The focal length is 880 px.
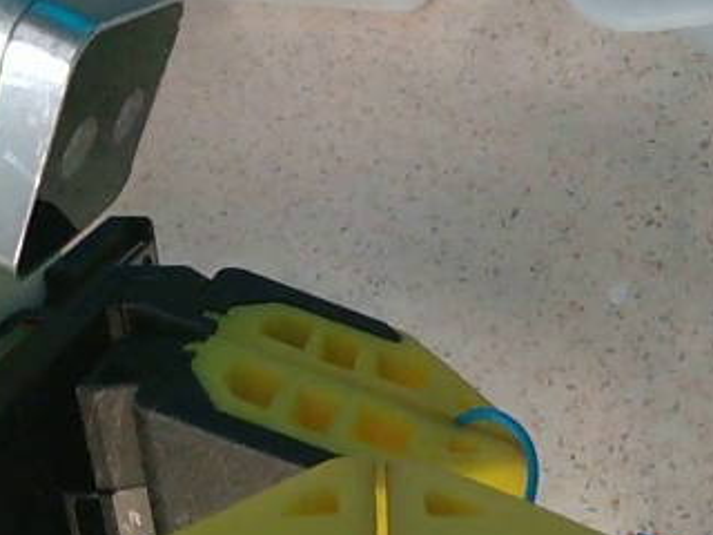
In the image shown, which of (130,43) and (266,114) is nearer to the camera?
(130,43)

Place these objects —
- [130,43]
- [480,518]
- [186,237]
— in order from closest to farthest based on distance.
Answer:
1. [480,518]
2. [130,43]
3. [186,237]

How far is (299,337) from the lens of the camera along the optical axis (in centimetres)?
17.2

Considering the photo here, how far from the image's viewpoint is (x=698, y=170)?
344mm

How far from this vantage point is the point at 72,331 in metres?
0.154

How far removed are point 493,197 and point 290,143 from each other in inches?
5.64

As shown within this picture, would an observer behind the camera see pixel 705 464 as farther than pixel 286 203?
No

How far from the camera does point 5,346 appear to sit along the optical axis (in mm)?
152

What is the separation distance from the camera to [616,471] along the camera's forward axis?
319 mm

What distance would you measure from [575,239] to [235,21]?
313 millimetres

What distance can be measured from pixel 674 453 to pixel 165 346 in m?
0.217

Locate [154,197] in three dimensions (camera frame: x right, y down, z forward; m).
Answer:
(-0.126, -0.045, 0.547)

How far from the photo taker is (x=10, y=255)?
0.130 m

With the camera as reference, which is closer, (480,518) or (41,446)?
(480,518)

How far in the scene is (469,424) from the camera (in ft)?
0.521

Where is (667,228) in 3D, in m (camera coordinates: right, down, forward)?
(0.123, -0.016, 0.343)

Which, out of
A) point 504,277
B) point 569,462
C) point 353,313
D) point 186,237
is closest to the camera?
point 353,313

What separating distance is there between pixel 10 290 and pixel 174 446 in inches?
1.97

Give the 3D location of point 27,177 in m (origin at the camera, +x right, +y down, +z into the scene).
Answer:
(-0.047, -0.013, 0.124)

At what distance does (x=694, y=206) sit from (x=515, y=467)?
0.724 feet

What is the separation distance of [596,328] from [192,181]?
27.9 centimetres

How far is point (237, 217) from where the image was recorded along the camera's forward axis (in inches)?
19.44

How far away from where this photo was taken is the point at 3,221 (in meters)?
0.128
